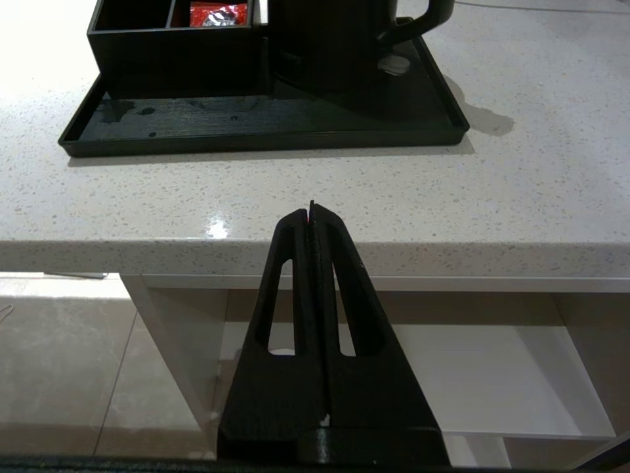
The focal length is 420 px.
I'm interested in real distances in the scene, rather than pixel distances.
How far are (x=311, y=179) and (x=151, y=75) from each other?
0.211m

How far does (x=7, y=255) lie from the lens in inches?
11.50

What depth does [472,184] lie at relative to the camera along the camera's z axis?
340mm

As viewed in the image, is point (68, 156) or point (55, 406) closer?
point (68, 156)

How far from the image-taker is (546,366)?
1.944ft

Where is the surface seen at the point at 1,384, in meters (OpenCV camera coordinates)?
(-0.799, 0.378, 0.998)

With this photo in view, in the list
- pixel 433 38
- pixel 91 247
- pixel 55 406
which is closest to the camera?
pixel 91 247

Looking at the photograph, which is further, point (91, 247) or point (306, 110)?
point (306, 110)

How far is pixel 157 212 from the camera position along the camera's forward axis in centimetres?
30.8

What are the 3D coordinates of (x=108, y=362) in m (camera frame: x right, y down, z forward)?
(-0.533, 0.326, 1.042)

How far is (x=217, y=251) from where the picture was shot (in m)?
0.292

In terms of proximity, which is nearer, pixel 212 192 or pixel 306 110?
pixel 212 192

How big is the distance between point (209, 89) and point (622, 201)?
0.366 meters

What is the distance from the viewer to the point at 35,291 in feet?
3.846

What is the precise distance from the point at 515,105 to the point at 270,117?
232 millimetres

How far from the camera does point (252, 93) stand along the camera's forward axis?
413mm

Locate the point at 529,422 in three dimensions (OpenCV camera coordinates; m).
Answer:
(0.264, 0.229, 0.545)

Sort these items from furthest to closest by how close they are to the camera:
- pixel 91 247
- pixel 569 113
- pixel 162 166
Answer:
pixel 569 113
pixel 162 166
pixel 91 247

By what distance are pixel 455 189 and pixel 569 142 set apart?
0.127 meters

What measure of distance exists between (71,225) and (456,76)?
0.393 metres

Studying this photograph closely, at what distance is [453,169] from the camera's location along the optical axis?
349 mm

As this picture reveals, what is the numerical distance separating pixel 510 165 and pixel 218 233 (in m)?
0.241

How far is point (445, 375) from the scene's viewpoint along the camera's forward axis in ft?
1.895
